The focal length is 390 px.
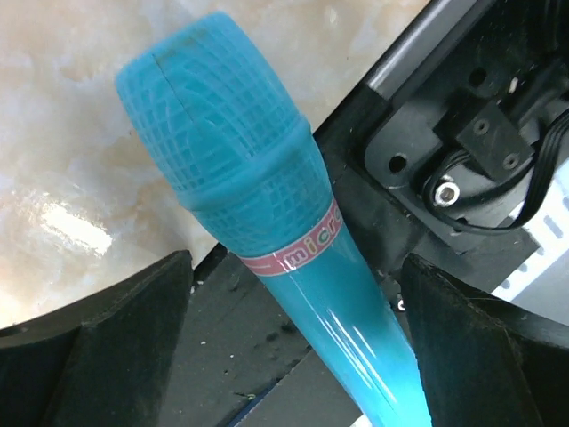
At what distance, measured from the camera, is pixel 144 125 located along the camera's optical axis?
97mm

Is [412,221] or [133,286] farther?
[412,221]

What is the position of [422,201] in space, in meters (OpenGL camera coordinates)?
(0.053, 0.005, -0.146)

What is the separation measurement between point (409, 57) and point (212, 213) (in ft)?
0.29

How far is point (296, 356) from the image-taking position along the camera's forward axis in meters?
0.18

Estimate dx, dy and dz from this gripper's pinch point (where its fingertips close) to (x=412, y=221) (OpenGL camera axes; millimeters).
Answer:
(50, 16, -10)

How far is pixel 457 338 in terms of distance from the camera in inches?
3.74

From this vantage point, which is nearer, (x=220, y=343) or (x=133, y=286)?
(x=133, y=286)

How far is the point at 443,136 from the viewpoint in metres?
0.14

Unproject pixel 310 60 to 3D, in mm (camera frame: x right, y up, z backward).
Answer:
(9, 52, -131)

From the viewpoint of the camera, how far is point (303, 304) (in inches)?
4.94

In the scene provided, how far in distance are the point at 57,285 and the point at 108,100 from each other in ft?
0.25

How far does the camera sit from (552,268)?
0.598 ft

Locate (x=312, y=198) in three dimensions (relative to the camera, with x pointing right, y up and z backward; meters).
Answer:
(0.008, 0.004, -0.110)

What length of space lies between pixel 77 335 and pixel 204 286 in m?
0.08

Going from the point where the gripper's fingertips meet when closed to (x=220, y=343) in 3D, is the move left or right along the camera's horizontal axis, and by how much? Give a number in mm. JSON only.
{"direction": "left", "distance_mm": 31}

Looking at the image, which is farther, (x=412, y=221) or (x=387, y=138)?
(x=412, y=221)

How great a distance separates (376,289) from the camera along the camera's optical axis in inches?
5.42

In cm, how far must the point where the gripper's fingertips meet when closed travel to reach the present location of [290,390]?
7.6

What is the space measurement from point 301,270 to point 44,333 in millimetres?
67

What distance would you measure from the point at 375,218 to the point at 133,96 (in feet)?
0.33

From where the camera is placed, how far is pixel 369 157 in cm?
13.8

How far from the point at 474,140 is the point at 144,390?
0.429 feet

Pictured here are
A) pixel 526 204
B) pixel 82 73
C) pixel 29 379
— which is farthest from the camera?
pixel 526 204

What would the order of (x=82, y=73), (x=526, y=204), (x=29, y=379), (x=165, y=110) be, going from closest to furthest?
(x=29, y=379), (x=165, y=110), (x=82, y=73), (x=526, y=204)

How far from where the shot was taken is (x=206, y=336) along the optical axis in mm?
168

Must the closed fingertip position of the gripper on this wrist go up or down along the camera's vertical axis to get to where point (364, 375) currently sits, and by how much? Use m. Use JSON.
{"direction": "down", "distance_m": 0.041}
